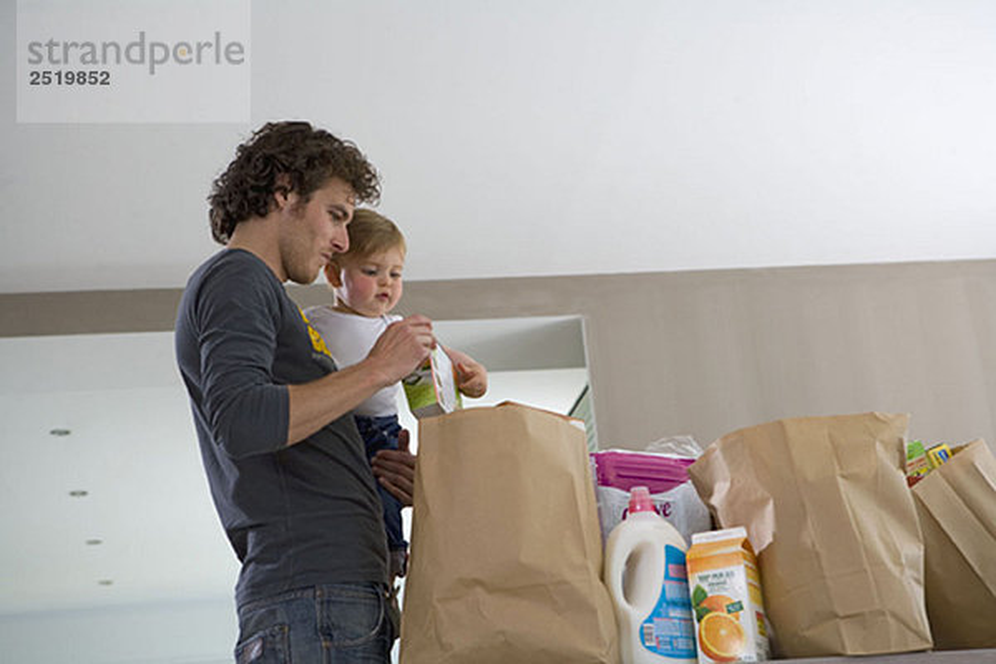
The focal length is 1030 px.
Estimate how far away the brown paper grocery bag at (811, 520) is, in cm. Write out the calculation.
Endpoints: (814, 416), (814, 657)
Physical size ≈ 26.8 cm
Size in the image = 657 − 416 = 241 px
Depth = focal length × physical size / size in the image = 1030 × 26.8 / 241 = 114.5 cm
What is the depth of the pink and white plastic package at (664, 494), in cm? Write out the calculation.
Endpoints: (598, 514), (711, 514)
Physical size ≈ 15.2 cm
Size in the image = 711 − 598 = 113 px
Depth = focal length × physical size / size in the image = 1030 × 15.2 / 113 = 138.5 cm
